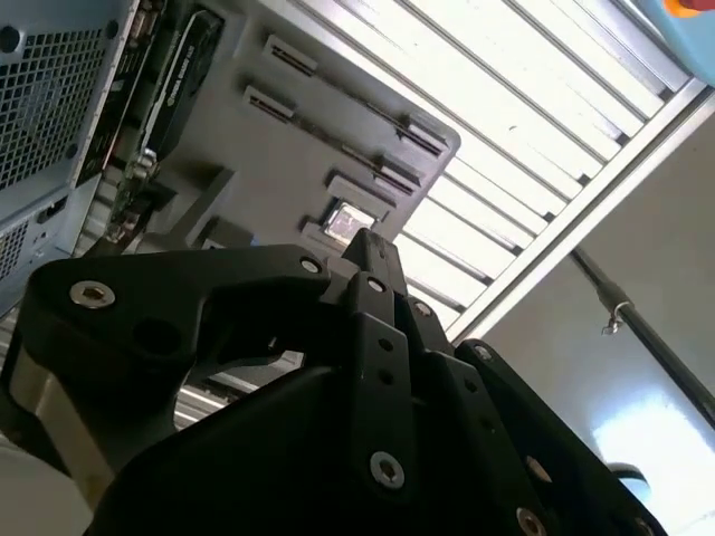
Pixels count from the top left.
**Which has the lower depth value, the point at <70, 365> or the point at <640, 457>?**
That's the point at <70, 365>.

